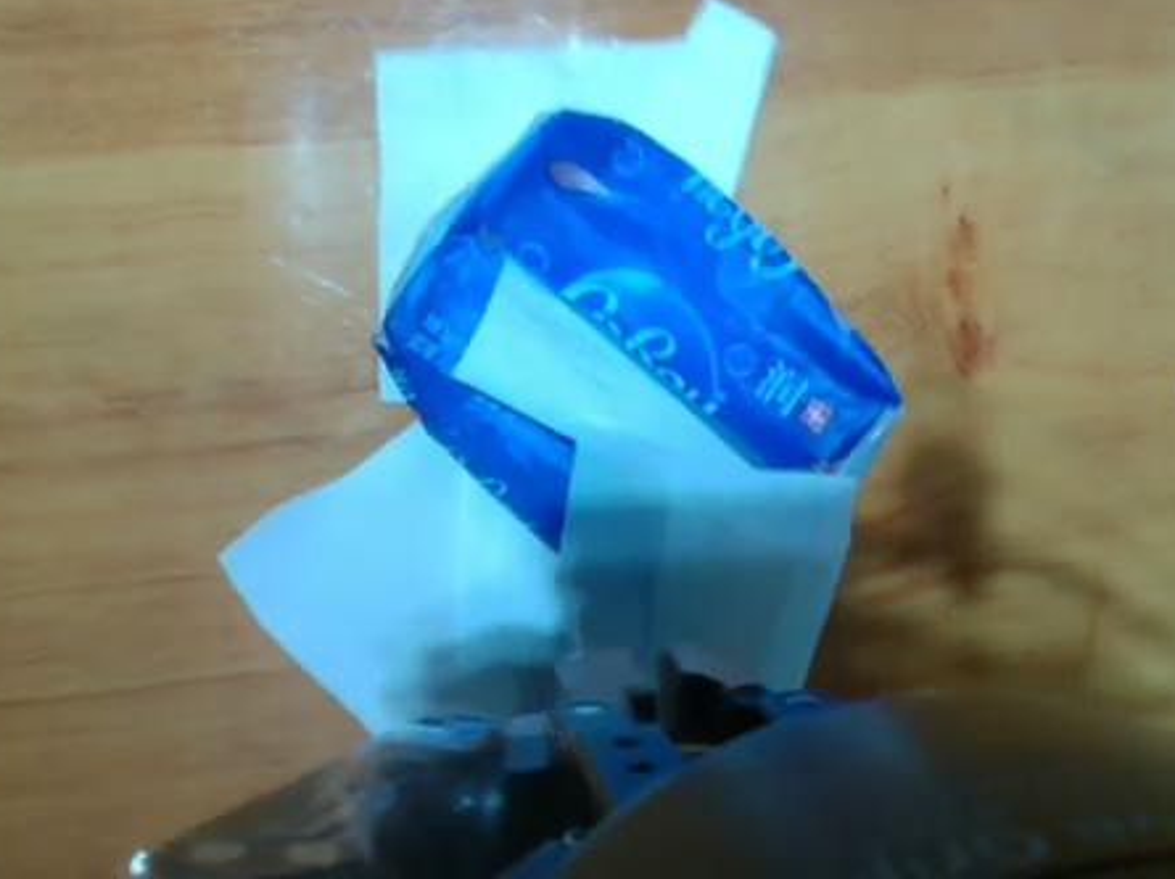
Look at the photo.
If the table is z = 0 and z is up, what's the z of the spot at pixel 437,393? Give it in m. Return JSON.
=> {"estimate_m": 0.039}
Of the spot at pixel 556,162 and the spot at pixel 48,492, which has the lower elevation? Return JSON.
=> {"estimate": "spot at pixel 48,492"}
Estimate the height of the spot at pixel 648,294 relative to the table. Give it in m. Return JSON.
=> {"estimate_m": 0.038}
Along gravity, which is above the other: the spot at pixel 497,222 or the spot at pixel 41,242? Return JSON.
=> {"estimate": "spot at pixel 497,222"}
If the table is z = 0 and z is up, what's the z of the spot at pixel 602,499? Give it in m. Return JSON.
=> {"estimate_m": 0.042}
